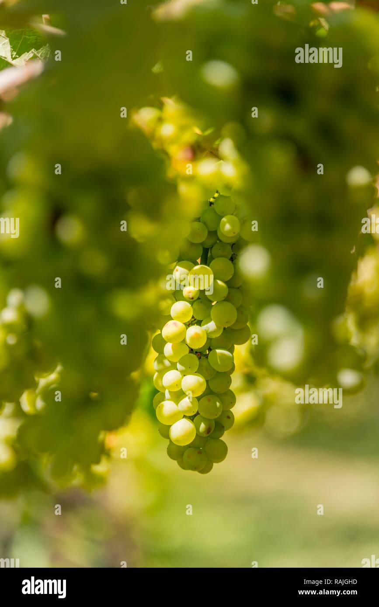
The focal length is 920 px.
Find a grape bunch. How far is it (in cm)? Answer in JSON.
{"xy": [200, 339], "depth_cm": 51.9}
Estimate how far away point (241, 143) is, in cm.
38.8
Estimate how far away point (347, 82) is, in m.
0.395
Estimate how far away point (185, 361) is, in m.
0.529
